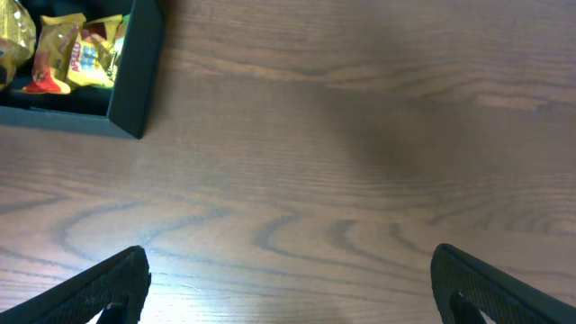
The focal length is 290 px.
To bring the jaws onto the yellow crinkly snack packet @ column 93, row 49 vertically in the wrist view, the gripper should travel 4.8 cm up.
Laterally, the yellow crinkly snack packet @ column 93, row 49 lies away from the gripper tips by 23.3 cm left.
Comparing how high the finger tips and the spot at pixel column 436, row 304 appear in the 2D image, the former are higher.
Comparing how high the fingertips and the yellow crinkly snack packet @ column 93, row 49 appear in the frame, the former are lower.
